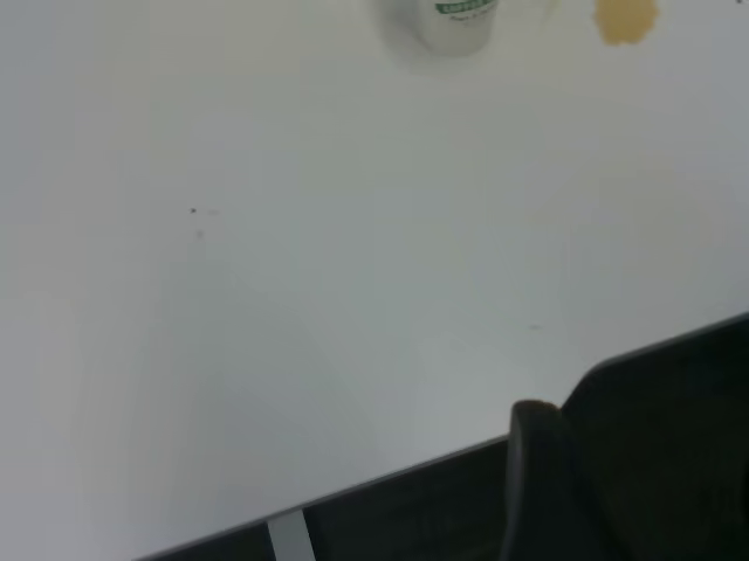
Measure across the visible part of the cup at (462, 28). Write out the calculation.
Real size: about 6.2 cm
Opposite edges: (417, 28), (490, 28)
Size in pixels = 490 - 417 = 73 px
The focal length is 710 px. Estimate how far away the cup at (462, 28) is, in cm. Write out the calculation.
Distance = focal length * real size / size in pixels = 710 * 6.2 / 73 = 60.3 cm
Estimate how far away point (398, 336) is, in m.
0.507
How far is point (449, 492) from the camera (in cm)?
134.1
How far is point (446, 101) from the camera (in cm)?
58.4
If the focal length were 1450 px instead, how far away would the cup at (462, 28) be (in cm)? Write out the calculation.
Distance = focal length * real size / size in pixels = 1450 * 6.2 / 73 = 123.2 cm
